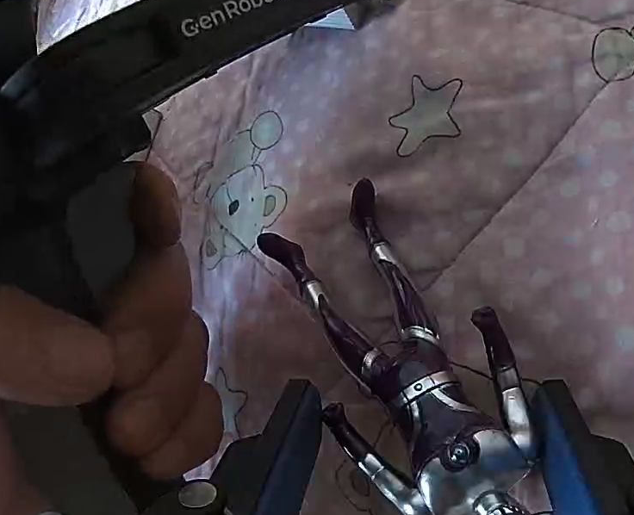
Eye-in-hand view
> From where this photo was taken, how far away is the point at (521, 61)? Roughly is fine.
approximately 14 centimetres
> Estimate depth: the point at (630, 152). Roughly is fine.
approximately 11 centimetres
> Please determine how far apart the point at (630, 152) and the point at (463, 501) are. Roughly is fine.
approximately 9 centimetres
